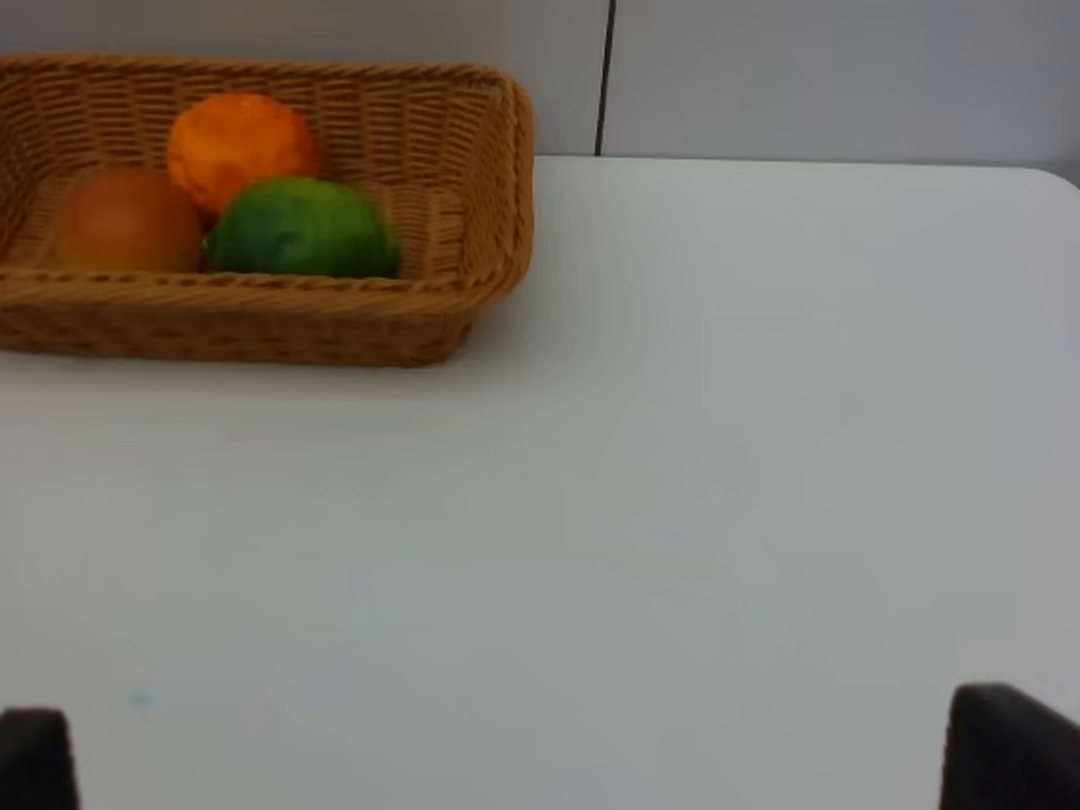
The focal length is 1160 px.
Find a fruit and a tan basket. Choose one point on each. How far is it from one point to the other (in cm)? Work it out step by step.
Fruit: at (295, 227), depth ≈ 51.5 cm
Tan basket: at (430, 137), depth ≈ 63.4 cm
Difference across the image ≈ 9.1 cm
Depth difference = 63.4 − 51.5 = 11.9 cm
Total distance = √(difference across the image² + depth difference²) = √(9.1² + 11.9²) = 15.0 cm
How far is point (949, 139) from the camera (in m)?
0.663
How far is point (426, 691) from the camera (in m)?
0.436
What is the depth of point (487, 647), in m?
0.450
